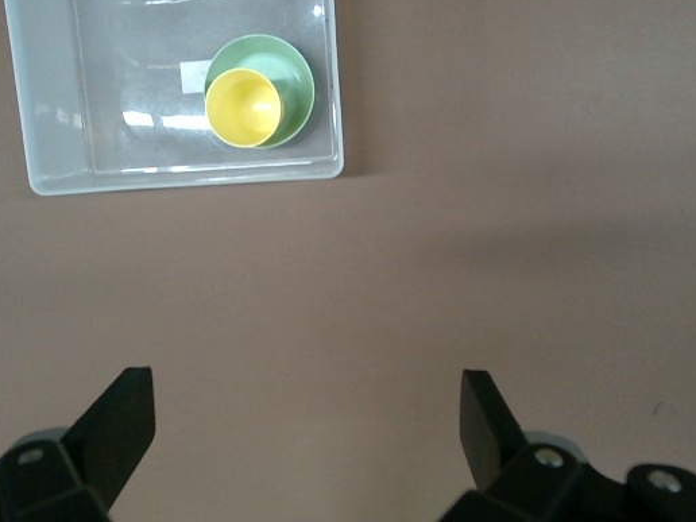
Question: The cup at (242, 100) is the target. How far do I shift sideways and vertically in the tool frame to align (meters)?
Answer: Left: 0.091 m; up: 0.135 m.

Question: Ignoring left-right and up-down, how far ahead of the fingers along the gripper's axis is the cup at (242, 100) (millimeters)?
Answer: Approx. 386 mm.

